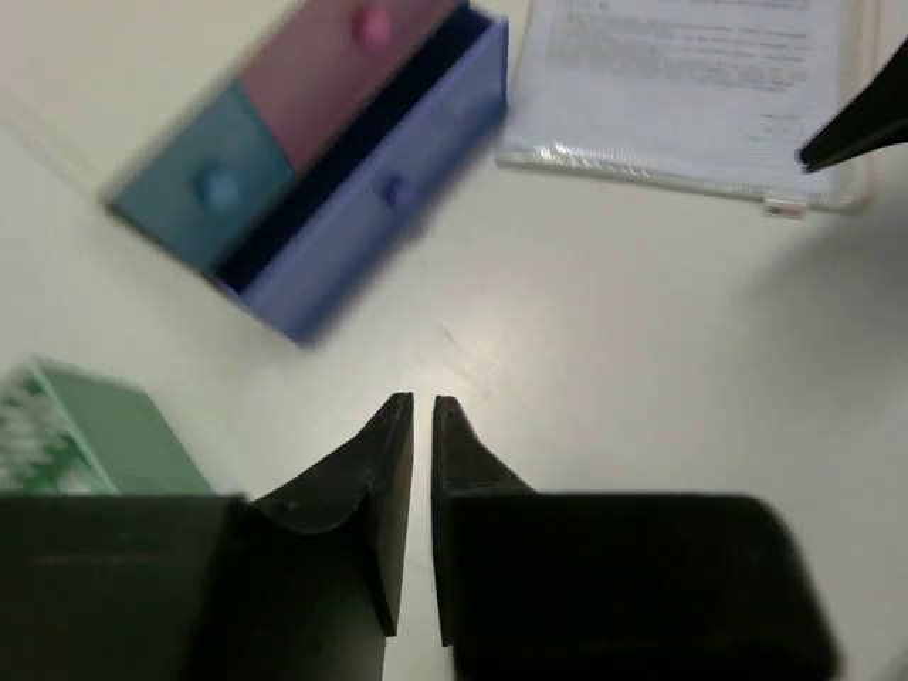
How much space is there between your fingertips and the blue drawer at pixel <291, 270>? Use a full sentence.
Measured at the fingertips, my distance to the blue drawer at pixel <291, 270> is 18.4 cm.
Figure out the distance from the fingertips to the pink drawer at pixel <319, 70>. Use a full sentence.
Distance from the claw tips to the pink drawer at pixel <319, 70> is estimated at 20.5 cm.
